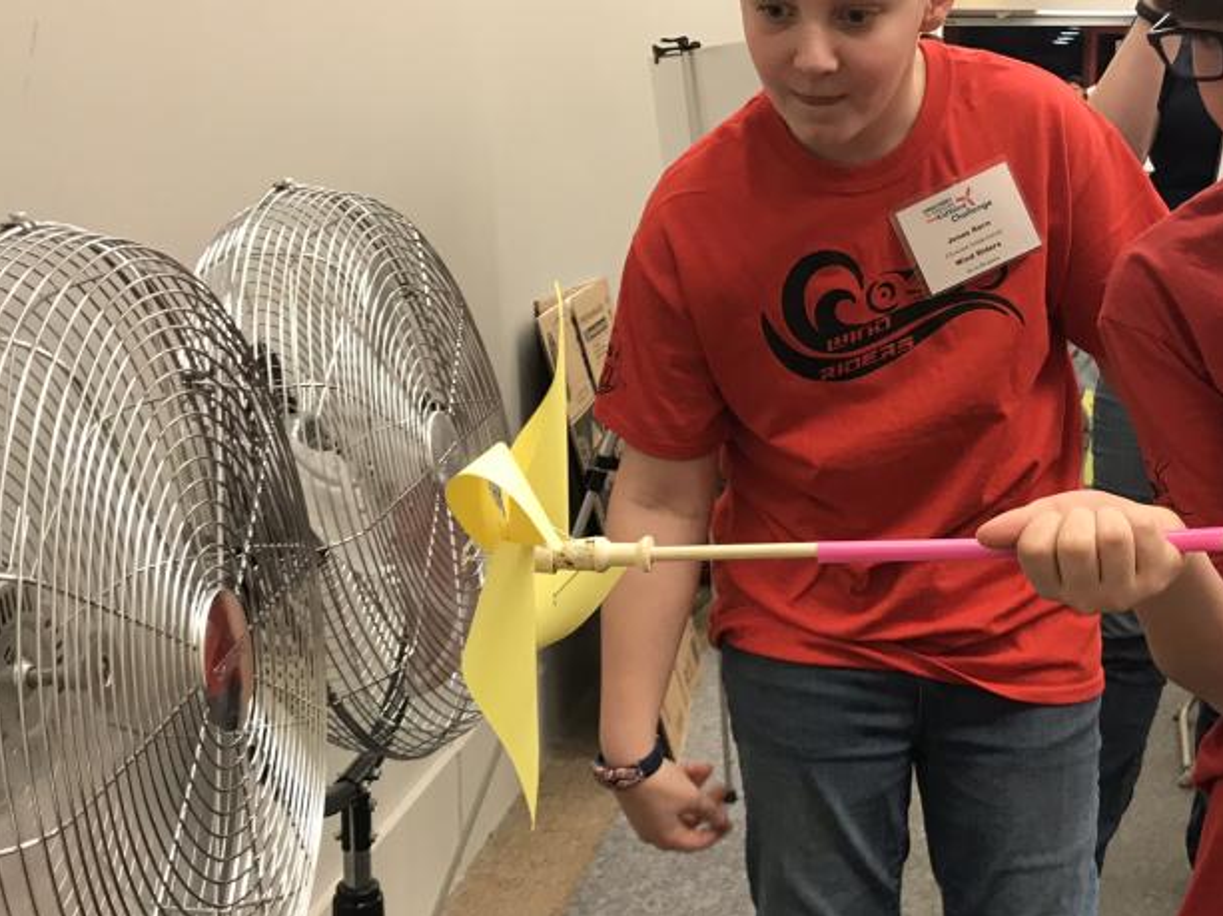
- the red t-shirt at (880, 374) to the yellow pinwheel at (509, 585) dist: 404 mm
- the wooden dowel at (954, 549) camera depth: 1070 mm
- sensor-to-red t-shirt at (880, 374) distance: 1432 mm
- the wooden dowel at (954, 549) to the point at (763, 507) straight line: 448 mm
